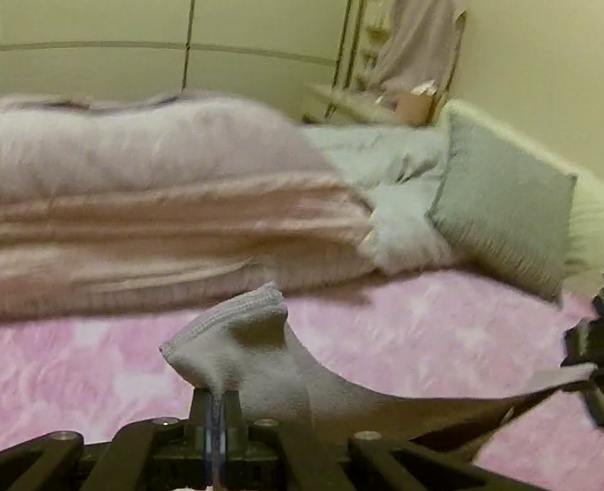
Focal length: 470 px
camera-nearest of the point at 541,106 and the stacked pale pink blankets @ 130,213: the stacked pale pink blankets @ 130,213
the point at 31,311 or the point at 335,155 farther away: the point at 335,155
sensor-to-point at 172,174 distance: 671 mm
